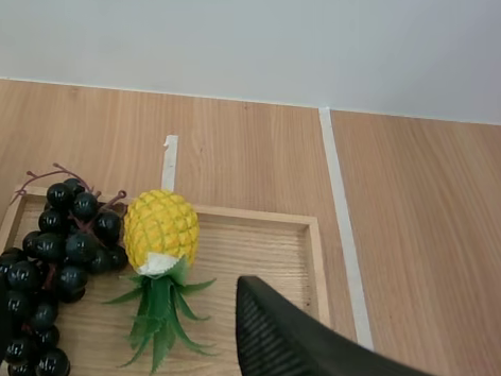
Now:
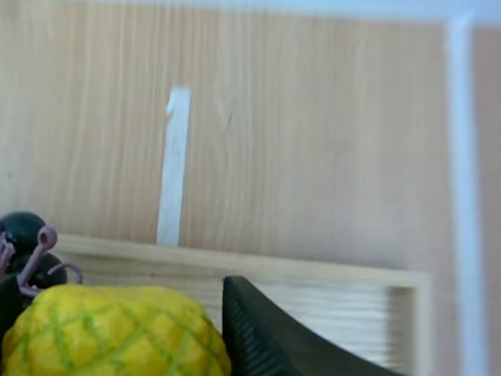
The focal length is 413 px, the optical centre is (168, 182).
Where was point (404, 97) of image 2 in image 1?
[299, 142]
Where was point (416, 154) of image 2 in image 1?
[308, 170]
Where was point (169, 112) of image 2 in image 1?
[165, 146]
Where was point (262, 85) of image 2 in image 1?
[219, 134]
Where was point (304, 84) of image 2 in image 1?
[242, 134]
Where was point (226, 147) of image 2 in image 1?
[199, 163]
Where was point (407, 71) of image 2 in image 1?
[299, 130]
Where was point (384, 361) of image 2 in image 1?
[299, 272]
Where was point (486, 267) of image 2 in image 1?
[354, 227]
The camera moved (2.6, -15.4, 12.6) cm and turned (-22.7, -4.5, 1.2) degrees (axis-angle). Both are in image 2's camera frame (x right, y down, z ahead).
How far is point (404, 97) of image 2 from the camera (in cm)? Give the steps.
In image 1: (299, 142)
Lens distortion: small
Without the rotation = (299, 142) rotated by (22.7, 4.5, -1.2) degrees = (354, -48)
Shift in y = -48 - 97 = -145 px
Pixels from centre = -48 - 182 = -230 px
Depth = (focal length × move down - pixels from centre × move ahead) / shift = (413 × (-15.4) - (-230) × 12.6) / (-145) = (-6360.2 - (-2898)) / (-145) = -3462.2 / (-145) = 23.9 cm
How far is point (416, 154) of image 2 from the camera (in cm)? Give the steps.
In image 1: (308, 170)
Lens distortion: small
Without the rotation = (308, 170) rotated by (22.7, 4.5, -1.2) degrees = (360, -12)
Shift in y = -12 - 154 = -166 px
Pixels from centre = -12 - 182 = -194 px
Depth = (focal length × move down - pixels from centre × move ahead) / shift = (413 × (-15.4) - (-194) × 12.6) / (-166) = (-6360.2 - (-2444.4)) / (-166) = -3915.8 / (-166) = 23.6 cm
